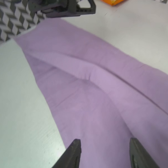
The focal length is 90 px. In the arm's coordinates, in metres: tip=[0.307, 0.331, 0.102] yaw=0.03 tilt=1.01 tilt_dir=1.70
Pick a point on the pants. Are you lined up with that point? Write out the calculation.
Pants: pixel (104, 94)
Where the gripper would land, going straight down: (105, 142)
Gap right in the image ≈ 0.001 m
Gap up in the image ≈ 0.088 m
Image right, in the arm's axes = (cos(yaw), sin(yaw)) = (cos(0.03), sin(0.03)) = (1.000, 0.030)
Image up, in the arm's axes = (-sin(yaw), cos(yaw)) = (-0.030, 1.000)
Move = gap right * image right + gap up * image up = 0.001 * (1.000, 0.030) + 0.088 * (-0.030, 1.000) = (-0.002, 0.088) m
Target = tip + move = (0.307, 0.331) + (-0.002, 0.088) = (0.305, 0.419) m
Length of the move = sqrt((-0.002)^2 + 0.088^2) = 0.088 m
Lined up (within 0.02 m)? 0.088 >= 0.02, so no
